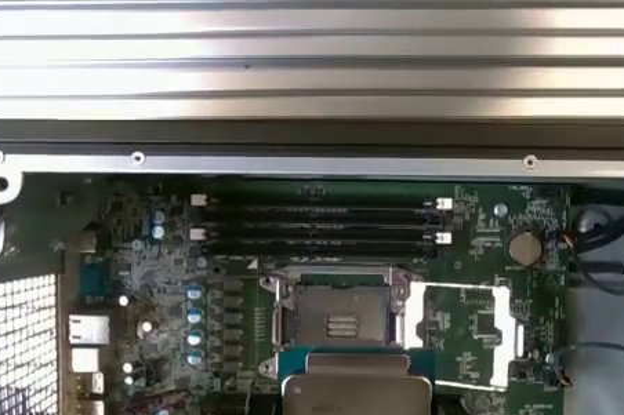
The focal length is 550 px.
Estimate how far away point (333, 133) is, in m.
0.192
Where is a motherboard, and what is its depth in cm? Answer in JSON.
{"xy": [211, 275], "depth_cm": 34.5}
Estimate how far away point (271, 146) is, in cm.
19.2
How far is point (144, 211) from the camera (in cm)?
34.3
